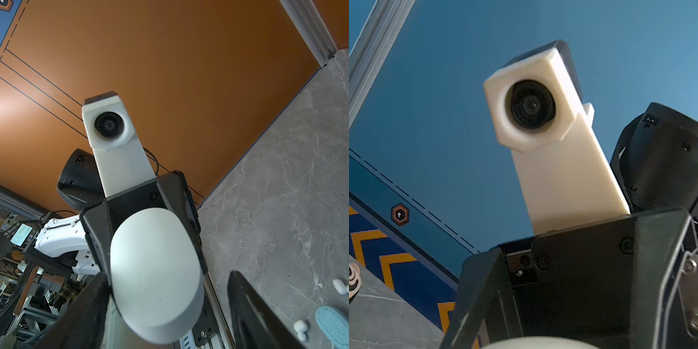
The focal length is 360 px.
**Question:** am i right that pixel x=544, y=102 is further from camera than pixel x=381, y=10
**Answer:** no

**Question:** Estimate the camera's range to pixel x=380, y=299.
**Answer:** approximately 68.7 centimetres

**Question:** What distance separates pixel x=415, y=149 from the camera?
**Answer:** approximately 79.6 centimetres

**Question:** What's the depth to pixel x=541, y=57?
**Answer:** approximately 14.7 centimetres

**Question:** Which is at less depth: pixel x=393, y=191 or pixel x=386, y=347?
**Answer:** pixel x=386, y=347

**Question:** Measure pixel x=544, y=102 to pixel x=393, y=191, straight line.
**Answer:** approximately 71.8 centimetres

